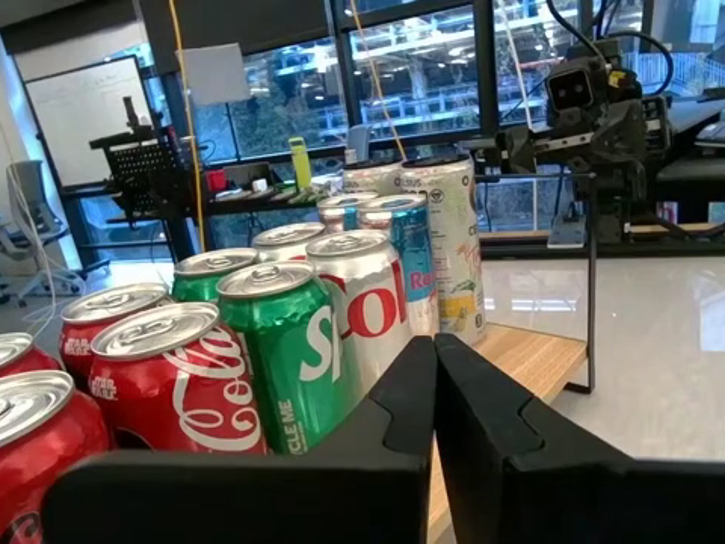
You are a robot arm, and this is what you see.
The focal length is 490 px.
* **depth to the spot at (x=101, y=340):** 20.8 cm.
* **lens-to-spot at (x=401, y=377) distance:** 8.3 cm.
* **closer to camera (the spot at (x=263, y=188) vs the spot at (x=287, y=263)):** The spot at (x=287, y=263).
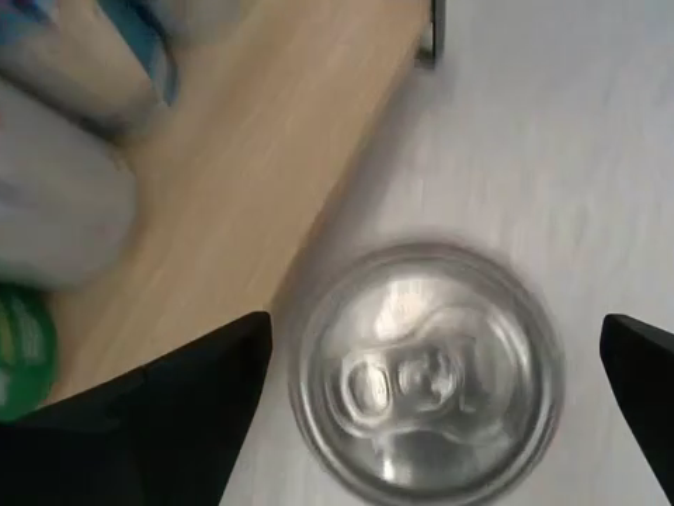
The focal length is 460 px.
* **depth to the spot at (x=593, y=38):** 22.1 cm.
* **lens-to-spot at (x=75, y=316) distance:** 19.3 cm.
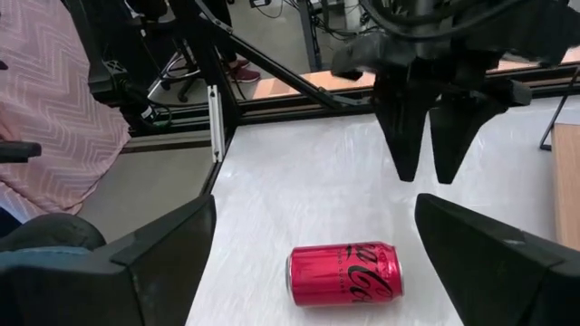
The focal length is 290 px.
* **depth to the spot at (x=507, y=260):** 6.7 cm.
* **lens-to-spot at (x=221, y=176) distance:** 55.5 cm.
